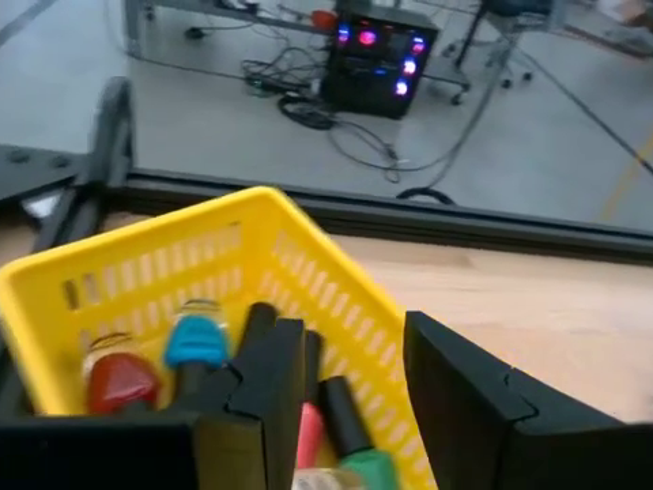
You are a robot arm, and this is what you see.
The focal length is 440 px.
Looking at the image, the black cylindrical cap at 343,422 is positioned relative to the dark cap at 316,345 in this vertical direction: down.
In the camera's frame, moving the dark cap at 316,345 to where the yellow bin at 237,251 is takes 36 mm to the left, 39 mm up and 18 mm forward.
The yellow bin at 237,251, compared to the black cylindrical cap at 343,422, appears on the left side in the image.
